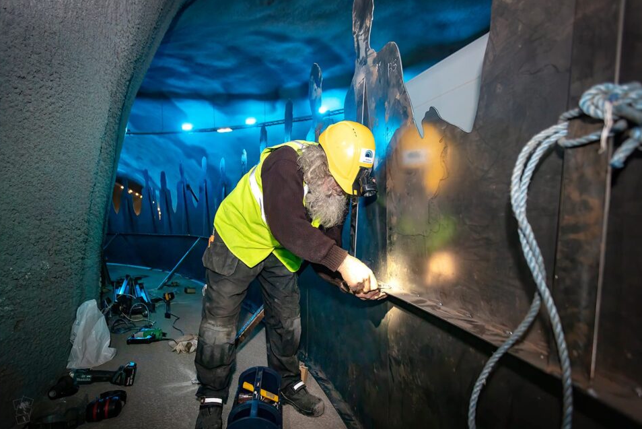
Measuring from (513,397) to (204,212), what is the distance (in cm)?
626

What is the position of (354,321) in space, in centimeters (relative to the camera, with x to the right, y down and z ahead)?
(22, 70, 210)

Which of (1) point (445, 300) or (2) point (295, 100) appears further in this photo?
(2) point (295, 100)

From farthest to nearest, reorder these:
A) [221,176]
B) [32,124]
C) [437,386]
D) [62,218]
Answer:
[221,176]
[62,218]
[32,124]
[437,386]

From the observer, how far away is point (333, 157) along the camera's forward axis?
1669 millimetres

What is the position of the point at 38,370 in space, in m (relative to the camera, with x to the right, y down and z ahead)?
(-1.95, 1.08, 2.26)

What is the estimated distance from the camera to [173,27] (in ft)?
13.8

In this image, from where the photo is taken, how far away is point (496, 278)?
1.07 metres

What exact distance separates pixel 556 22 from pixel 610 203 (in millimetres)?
501

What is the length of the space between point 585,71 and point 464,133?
46cm

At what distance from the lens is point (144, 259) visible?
27.6 feet

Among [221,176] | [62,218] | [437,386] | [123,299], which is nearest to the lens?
[437,386]

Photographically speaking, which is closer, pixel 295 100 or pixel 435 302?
pixel 435 302

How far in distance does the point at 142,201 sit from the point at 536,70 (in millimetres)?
9361

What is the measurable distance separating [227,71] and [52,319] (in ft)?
13.6

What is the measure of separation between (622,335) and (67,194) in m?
3.00

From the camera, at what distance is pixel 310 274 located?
2.80m

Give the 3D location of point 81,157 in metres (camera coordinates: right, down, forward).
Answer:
(-1.75, -0.42, 2.40)

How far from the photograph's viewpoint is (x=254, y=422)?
163 cm

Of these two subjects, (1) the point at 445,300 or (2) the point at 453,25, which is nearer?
(1) the point at 445,300

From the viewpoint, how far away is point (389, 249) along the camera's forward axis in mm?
1751

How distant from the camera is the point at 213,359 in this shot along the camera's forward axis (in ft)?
6.93

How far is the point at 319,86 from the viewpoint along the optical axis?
9.47 ft
